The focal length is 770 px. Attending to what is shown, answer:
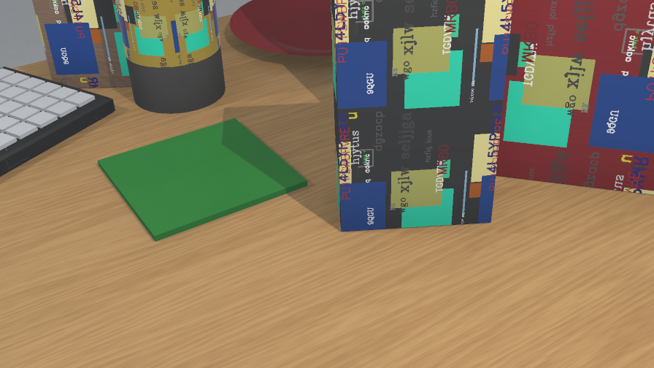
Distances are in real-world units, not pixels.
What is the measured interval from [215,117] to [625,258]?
321mm

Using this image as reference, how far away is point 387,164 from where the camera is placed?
45.1 cm

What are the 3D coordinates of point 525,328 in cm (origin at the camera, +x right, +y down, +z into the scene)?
(10.3, 7.5, 40.1)

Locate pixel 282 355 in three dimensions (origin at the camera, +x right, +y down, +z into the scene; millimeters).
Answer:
(-22, 87, 390)

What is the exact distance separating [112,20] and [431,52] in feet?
1.045

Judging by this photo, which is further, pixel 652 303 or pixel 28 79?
pixel 28 79

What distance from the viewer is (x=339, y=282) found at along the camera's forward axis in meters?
0.436

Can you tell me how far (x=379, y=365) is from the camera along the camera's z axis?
1.255ft

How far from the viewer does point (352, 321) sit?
0.409 m

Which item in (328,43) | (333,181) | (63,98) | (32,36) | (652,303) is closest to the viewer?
(652,303)

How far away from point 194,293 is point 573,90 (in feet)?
0.846

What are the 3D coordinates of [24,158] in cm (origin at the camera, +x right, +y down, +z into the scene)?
(-21.7, -1.8, 55.6)

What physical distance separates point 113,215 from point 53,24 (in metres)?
0.215

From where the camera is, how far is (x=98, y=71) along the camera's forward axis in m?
0.651

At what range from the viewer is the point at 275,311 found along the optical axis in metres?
0.418

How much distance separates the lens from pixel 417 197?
0.465 meters

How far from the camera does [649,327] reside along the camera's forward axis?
0.398 meters

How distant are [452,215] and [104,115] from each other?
29.7 centimetres

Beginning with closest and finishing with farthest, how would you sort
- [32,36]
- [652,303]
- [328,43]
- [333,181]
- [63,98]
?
1. [652,303]
2. [333,181]
3. [63,98]
4. [328,43]
5. [32,36]

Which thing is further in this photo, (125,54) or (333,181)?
(125,54)

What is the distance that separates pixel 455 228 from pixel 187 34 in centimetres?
25.7

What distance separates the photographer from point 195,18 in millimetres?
585

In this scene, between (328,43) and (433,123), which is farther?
(328,43)
